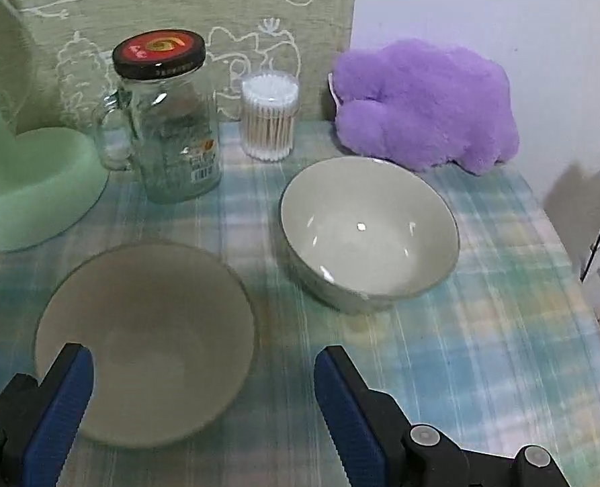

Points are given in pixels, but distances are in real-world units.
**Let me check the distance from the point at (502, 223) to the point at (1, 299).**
They're about 471 millimetres apart.

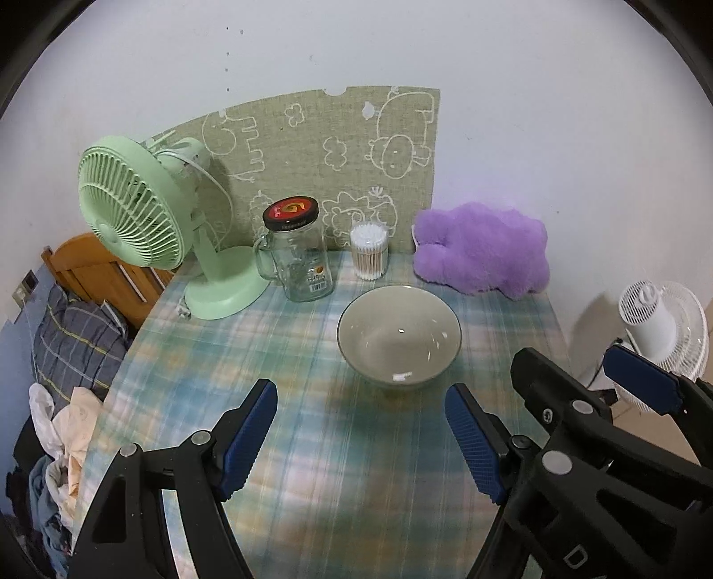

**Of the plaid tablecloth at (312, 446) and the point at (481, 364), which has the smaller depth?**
That's the plaid tablecloth at (312, 446).

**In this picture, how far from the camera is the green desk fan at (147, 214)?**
It's about 207 millimetres away.

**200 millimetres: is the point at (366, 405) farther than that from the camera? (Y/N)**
Y

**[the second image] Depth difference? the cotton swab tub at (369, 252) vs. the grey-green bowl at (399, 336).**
It's 55 millimetres deeper.

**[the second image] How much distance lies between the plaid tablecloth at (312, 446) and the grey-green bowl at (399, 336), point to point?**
That's roughly 162 millimetres.

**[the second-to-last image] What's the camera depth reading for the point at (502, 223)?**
About 389 millimetres from the camera.

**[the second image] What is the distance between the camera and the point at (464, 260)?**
Looks like 360 millimetres.

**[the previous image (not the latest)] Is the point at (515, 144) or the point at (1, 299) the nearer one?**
The point at (1, 299) is closest.

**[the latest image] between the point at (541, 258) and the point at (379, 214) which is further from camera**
The farther one is the point at (379, 214).

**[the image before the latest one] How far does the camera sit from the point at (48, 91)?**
Around 372 millimetres.

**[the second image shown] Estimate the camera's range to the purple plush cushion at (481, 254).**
Its depth is about 348 millimetres.

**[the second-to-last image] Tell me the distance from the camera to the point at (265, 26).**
Maybe 378 millimetres.

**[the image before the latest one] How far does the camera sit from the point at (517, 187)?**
429 millimetres from the camera.

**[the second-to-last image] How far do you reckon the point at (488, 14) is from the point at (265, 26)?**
roughly 262 millimetres

